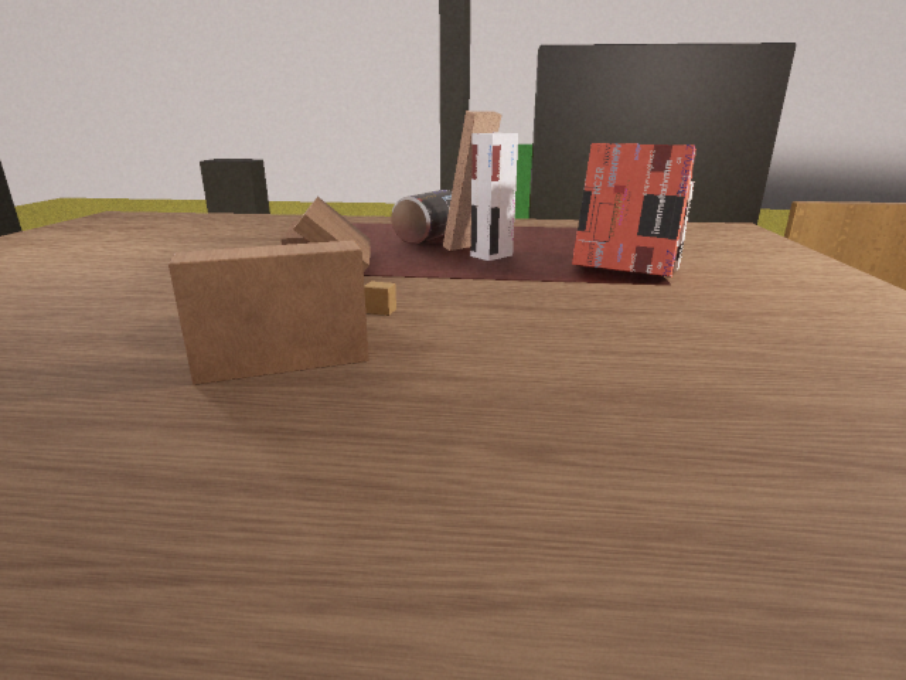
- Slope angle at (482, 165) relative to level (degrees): 90
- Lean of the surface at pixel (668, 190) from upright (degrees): 16
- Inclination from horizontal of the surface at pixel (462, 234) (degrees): 76
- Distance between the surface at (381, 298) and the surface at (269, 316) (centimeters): 15.6
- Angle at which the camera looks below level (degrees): 23
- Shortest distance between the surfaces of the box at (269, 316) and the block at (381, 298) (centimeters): 7.9
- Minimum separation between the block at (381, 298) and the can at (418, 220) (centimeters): 28.5
